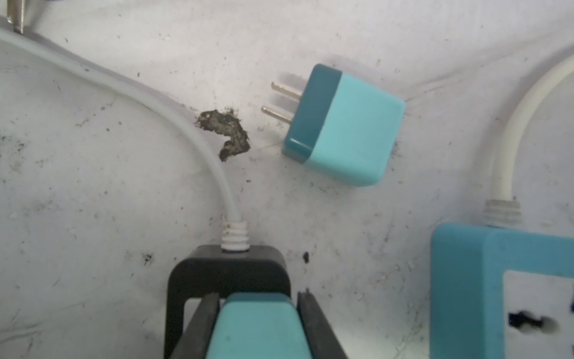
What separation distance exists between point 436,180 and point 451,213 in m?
0.017

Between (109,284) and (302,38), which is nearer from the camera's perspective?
(109,284)

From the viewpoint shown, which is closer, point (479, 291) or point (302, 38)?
point (479, 291)

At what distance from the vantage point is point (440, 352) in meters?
0.130

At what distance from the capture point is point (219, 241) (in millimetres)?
134

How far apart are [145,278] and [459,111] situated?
0.184 m

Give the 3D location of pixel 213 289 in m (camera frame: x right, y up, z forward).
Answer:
(-0.029, -0.039, 0.101)

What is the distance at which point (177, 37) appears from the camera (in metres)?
0.140

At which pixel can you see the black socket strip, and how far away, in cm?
[230,271], 10.2 cm

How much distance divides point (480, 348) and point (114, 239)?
0.537 feet

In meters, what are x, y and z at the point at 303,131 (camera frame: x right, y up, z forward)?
(0.006, 0.020, 0.115)

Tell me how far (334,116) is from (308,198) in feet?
0.142

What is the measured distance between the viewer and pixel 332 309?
0.446ft

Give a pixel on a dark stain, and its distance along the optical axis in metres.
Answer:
(224, 132), 0.138 metres

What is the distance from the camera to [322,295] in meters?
0.136

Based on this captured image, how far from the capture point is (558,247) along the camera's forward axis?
0.378 ft

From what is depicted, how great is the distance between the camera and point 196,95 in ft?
0.455

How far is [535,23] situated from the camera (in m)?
0.159

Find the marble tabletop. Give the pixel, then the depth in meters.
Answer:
(49, 174), 0.128 meters
